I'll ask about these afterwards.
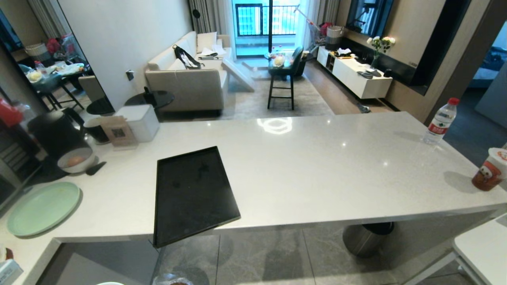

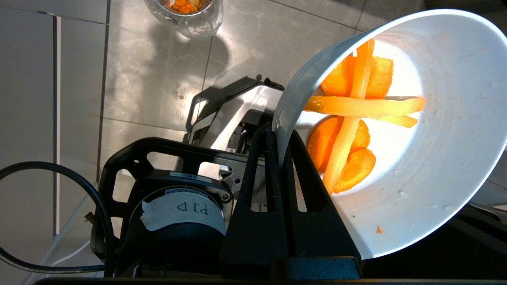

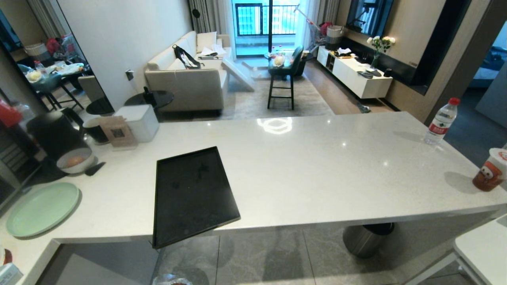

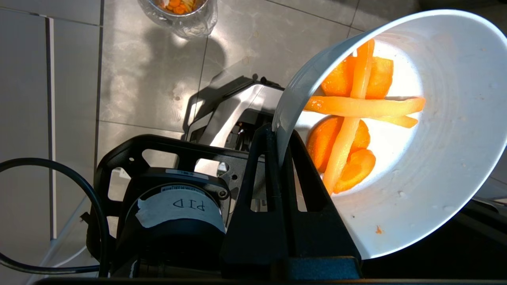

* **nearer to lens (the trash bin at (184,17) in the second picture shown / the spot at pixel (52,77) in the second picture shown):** spot at pixel (52,77) in the second picture shown
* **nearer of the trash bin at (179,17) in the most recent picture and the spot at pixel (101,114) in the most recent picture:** trash bin at (179,17) in the most recent picture
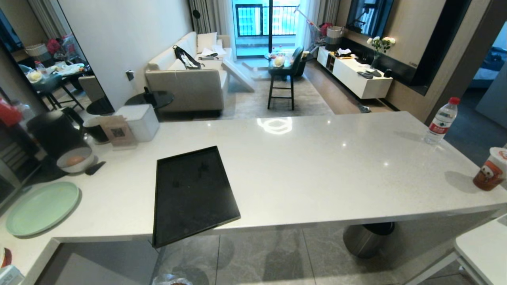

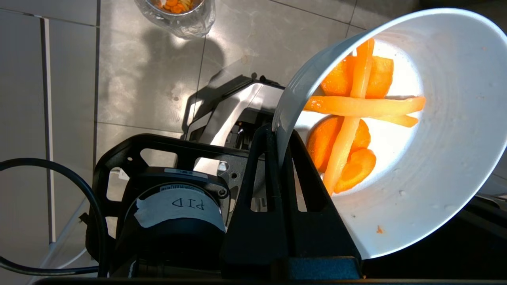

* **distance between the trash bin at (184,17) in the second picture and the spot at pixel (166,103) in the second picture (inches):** 16.7
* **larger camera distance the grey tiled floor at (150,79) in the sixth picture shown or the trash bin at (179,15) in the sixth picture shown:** grey tiled floor
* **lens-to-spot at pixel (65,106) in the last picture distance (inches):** 27.1
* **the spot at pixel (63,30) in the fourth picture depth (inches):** 24.1
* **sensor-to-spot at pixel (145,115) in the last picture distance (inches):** 41.1
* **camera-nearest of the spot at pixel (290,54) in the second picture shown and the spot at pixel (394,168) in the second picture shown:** spot at pixel (394,168) in the second picture shown
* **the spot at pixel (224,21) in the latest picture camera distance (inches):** 38.6
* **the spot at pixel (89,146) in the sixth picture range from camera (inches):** 37.9
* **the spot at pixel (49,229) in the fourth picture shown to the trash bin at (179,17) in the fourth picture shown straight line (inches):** 27.0
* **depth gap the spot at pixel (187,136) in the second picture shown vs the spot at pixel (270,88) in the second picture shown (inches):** 9.6
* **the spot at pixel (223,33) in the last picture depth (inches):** 39.2
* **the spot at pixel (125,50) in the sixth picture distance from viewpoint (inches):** 37.0
